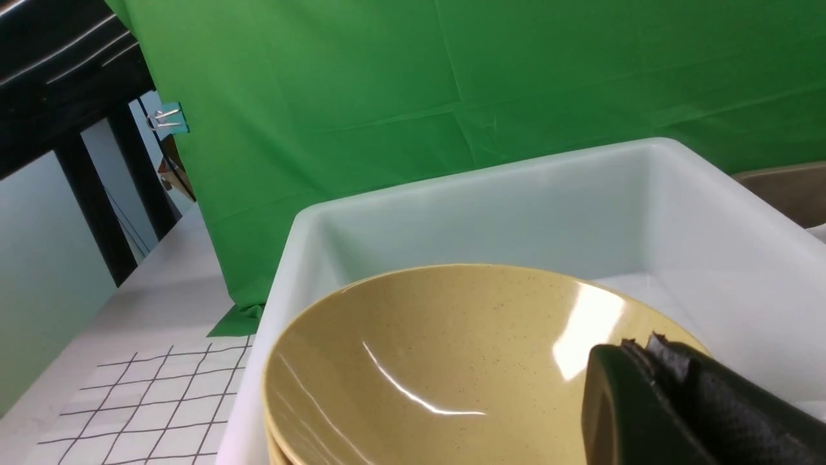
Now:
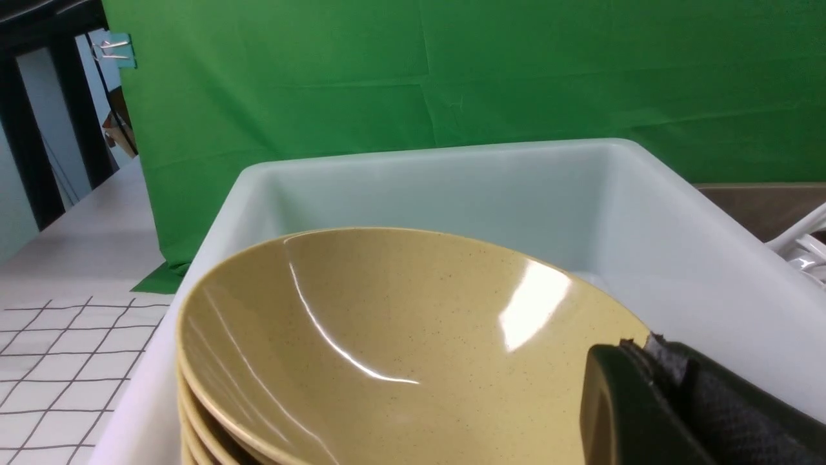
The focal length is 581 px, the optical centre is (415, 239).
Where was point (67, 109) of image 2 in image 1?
[129, 170]
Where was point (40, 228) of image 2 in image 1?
[117, 284]
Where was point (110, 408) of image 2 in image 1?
[202, 452]
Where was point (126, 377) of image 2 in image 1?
[213, 421]
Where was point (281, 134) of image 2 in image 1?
[328, 175]
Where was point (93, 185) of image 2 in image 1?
[159, 235]
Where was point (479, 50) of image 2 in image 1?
[507, 71]
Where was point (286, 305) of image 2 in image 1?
[353, 352]
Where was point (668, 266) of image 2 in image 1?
[721, 264]
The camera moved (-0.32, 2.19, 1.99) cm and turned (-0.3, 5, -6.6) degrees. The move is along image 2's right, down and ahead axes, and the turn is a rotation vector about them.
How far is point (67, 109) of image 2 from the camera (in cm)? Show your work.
In image 1: (129, 170)
Lens distortion: small
Corrected for the turn = (129, 170) rotated by (0.3, -5, 6.6) degrees = (74, 126)
Disparity in y = 126 - 109 = 17 px
Pixels from centre = 126 - 239 = -113 px
Depth = (focal length · move down - pixels from centre · move ahead) / disparity = (581 · 2.19 - (-113) · 1.99) / 17 = (1272.39 - (-224.87)) / 17 = 1497.26 / 17 = 88.1 cm
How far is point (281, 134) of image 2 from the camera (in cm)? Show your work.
In image 1: (328, 175)
Lens distortion: small
Corrected for the turn = (328, 175) rotated by (0.3, -5, 6.6) degrees = (284, 158)
Disparity in y = 158 - 134 = 24 px
Pixels from centre = 158 - 239 = -81 px
Depth = (focal length · move down - pixels from centre · move ahead) / disparity = (581 · 2.19 - (-81) · 1.99) / 24 = (1272.39 - (-161.19)) / 24 = 1433.58 / 24 = 59.7 cm
